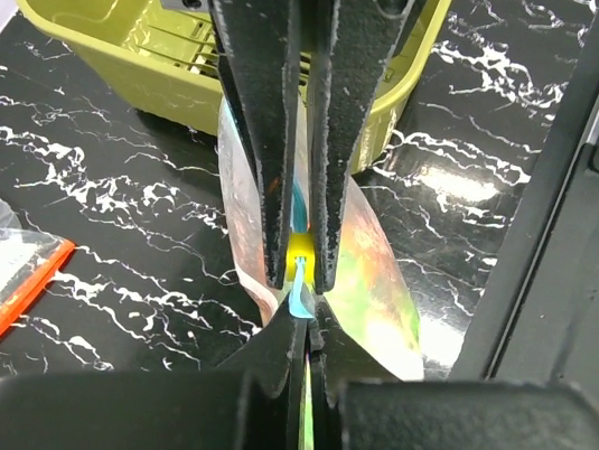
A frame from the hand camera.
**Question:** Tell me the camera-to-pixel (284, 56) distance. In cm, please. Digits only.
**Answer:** 9.3

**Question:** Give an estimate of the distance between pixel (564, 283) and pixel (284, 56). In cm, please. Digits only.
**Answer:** 45.4

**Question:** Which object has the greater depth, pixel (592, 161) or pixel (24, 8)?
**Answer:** pixel (592, 161)

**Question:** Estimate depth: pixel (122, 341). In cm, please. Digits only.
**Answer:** 46.8

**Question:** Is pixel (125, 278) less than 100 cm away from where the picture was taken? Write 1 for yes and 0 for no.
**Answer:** 1

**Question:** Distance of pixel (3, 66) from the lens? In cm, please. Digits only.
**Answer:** 59.5

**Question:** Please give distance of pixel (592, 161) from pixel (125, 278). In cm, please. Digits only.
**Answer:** 53.3

